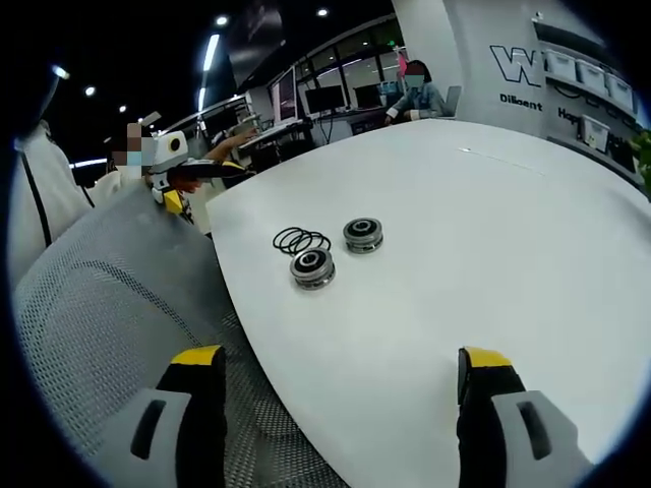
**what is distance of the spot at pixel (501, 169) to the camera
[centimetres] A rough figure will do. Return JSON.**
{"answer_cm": 32}

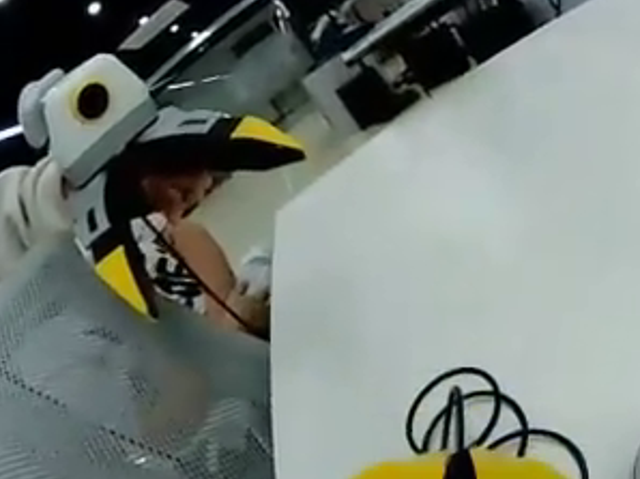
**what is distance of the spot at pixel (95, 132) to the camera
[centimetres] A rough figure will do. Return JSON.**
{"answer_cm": 26}

